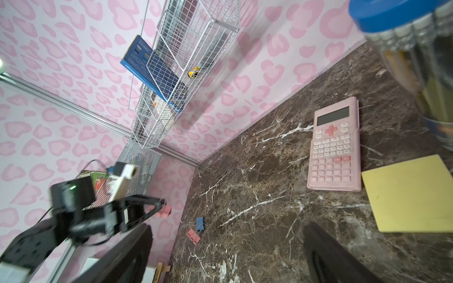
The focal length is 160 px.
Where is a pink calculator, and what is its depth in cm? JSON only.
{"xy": [334, 170], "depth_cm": 26.6}
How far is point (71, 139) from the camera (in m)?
0.750
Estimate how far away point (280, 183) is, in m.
0.374
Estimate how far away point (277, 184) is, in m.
0.379
